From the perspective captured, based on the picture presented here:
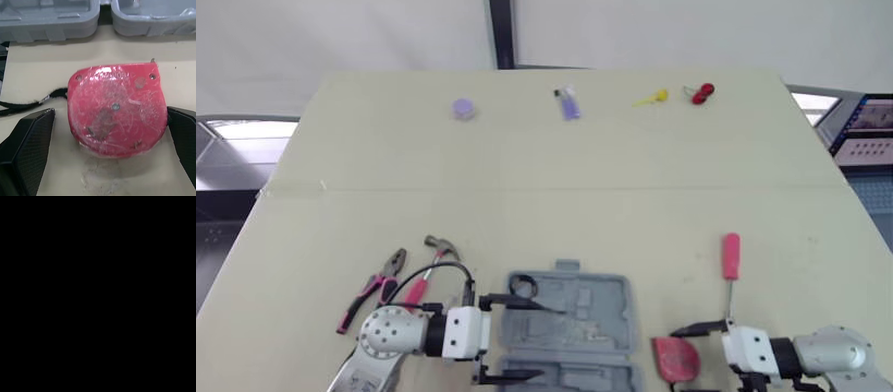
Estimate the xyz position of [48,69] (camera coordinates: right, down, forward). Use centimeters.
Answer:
(-3.8, -2.2, 12.2)

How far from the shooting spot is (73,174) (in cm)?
9.5

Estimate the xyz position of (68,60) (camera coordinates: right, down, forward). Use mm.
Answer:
(-23, -29, 125)

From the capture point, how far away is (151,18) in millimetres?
111

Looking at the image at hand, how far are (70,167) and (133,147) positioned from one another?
41 mm

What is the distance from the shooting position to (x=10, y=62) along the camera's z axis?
122 millimetres

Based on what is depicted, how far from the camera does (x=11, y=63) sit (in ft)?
0.402

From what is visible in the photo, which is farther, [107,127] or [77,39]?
[77,39]

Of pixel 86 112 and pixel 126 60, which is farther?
pixel 126 60

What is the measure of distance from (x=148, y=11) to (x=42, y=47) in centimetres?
9.5

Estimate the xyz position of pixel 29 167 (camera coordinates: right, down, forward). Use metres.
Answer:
(-0.028, 0.028, 0.064)

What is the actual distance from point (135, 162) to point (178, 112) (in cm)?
3.9

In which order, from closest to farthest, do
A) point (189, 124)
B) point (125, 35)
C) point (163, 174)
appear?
1. point (189, 124)
2. point (163, 174)
3. point (125, 35)

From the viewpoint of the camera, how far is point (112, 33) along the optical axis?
0.134 m

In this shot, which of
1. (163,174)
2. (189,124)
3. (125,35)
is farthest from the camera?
(125,35)

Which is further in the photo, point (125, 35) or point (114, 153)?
point (125, 35)

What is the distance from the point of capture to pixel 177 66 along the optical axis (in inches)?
4.94

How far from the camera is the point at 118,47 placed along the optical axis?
0.427 ft

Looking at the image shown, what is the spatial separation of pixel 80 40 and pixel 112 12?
32 millimetres

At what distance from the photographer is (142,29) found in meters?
0.118

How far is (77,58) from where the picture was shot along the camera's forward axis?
0.413 feet

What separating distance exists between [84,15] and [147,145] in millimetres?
93

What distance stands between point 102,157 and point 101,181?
0.067 feet
